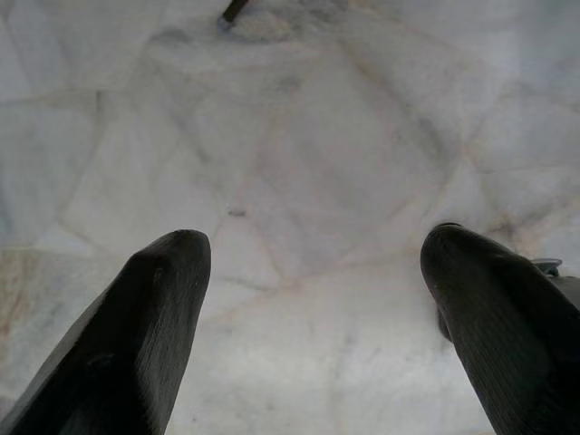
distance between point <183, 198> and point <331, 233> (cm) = 30.3
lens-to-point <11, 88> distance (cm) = 87.3
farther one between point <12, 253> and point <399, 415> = point <12, 253>
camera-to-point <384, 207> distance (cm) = 64.9
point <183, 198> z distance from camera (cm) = 73.1
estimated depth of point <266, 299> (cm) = 68.4
